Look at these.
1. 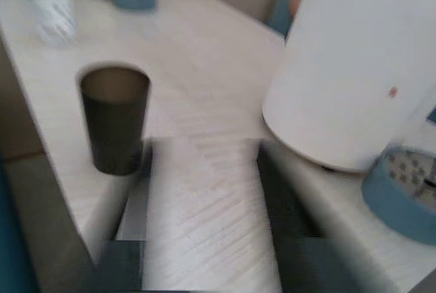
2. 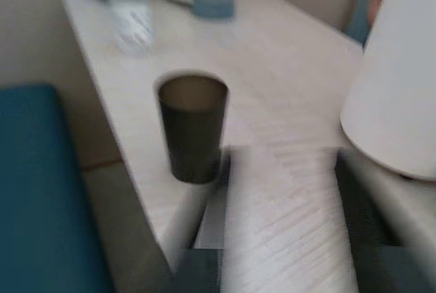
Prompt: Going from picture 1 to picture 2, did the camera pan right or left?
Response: left

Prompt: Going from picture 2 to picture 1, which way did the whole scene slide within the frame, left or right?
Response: left

